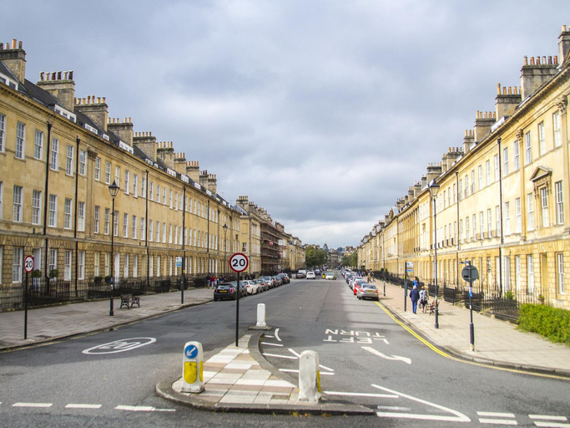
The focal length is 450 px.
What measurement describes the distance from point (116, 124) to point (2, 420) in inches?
1694

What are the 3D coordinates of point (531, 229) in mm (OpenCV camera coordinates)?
(13905, 872, 25237)

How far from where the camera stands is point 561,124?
2130 cm

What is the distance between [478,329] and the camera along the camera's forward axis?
19165 millimetres

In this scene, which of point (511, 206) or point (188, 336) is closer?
point (188, 336)

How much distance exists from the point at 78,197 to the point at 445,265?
116ft

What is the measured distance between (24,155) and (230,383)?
24740mm

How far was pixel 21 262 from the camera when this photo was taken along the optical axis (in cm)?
2685

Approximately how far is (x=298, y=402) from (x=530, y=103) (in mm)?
23269

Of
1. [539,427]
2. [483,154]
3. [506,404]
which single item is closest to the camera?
[539,427]

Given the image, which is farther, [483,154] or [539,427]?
[483,154]

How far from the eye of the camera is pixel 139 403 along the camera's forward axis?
7.98 m

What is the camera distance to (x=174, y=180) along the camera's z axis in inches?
2122

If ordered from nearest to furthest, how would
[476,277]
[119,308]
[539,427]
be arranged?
[539,427], [476,277], [119,308]

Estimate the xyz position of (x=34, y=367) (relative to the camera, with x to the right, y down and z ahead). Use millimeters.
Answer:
(-6105, 3735, 10978)

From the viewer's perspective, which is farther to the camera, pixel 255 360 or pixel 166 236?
pixel 166 236

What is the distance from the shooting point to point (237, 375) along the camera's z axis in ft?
32.1

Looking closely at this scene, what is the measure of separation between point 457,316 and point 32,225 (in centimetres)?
2595

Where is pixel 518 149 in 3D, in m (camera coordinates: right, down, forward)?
(14.35, -3.97, 27.44)

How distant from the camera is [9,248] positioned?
2568 centimetres

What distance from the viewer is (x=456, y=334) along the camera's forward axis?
17.9m

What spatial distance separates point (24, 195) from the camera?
27558 millimetres

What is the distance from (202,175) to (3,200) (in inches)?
1886
